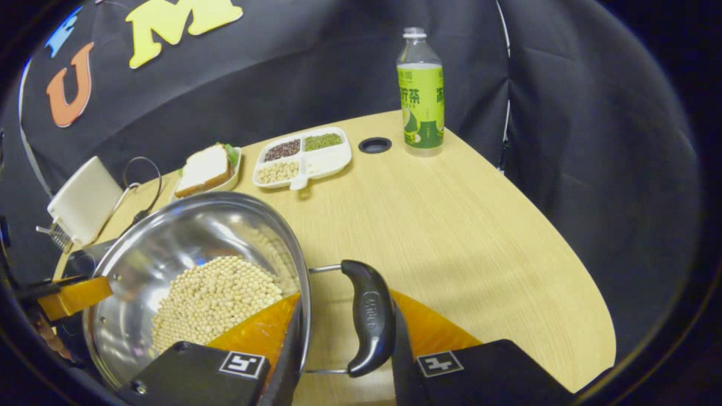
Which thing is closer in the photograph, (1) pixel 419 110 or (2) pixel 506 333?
(2) pixel 506 333

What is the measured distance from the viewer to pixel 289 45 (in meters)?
0.457

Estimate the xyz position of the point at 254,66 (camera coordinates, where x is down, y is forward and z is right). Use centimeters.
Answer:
(-39.5, 46.6, -26.0)

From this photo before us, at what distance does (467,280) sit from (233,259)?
23.0 centimetres

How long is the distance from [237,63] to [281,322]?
0.643 metres

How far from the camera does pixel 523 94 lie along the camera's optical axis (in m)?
0.507

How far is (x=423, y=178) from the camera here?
0.307m

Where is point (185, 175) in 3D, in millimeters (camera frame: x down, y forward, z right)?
(-61, 362, -331)

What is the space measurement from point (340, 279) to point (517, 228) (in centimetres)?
19.2

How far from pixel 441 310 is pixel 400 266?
6.2 centimetres

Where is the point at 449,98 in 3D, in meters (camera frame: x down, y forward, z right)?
(-0.346, 0.607, 0.267)

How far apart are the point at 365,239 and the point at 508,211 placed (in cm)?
16.6

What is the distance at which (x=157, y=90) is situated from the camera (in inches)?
15.75

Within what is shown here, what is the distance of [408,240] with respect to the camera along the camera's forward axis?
0.233 metres

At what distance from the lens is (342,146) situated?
379mm

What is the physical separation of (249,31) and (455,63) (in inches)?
22.05

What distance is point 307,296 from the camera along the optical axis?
11.2 cm

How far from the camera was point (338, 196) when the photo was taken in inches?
11.97

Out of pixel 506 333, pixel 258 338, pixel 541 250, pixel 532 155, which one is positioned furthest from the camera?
pixel 532 155

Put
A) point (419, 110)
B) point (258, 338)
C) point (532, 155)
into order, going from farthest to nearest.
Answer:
point (532, 155) > point (419, 110) > point (258, 338)

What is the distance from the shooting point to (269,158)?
1.291 ft

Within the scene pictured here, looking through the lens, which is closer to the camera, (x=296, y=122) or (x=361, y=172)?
(x=361, y=172)

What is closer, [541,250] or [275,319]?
[275,319]
